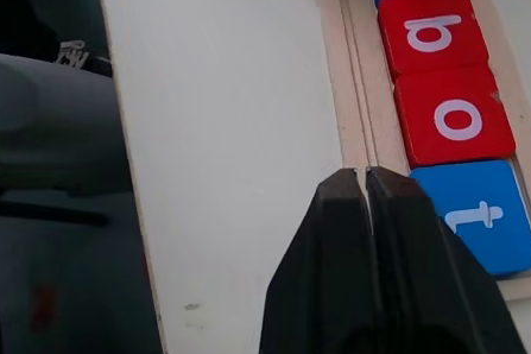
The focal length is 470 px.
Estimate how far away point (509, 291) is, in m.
0.12
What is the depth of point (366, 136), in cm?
13.7
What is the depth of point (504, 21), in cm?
15.2
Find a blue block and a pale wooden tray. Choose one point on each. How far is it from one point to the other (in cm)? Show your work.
Blue block: pixel (475, 196), depth ≈ 12.4 cm
Pale wooden tray: pixel (364, 101), depth ≈ 14.2 cm
Offset in the image plane ≈ 3.8 cm
Depth offset = 14.2 − 12.4 = 1.8 cm
Distance = √(offset in the image plane² + depth offset²) = √(3.8² + 1.8²) = 4.2 cm
